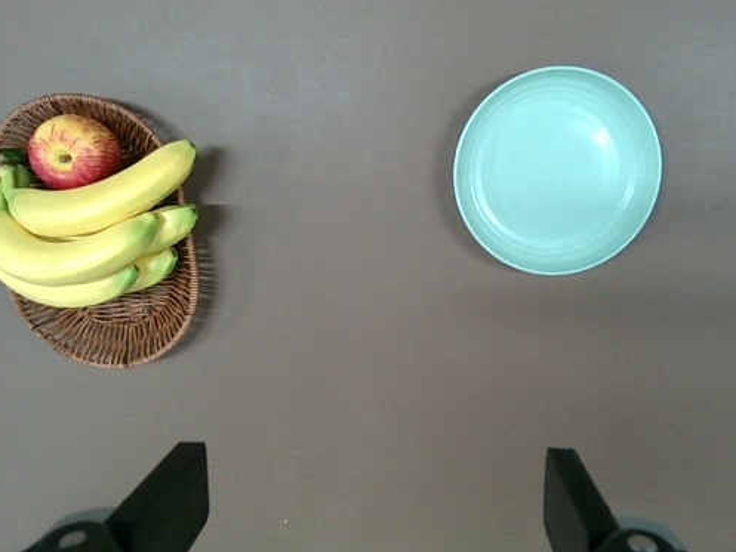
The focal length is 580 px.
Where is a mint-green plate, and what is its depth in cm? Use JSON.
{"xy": [559, 157], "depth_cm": 56.4}
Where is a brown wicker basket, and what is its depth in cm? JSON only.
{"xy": [123, 332], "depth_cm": 61.5}
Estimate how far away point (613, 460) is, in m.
0.639
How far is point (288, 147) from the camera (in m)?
0.578
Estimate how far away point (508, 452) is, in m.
0.642
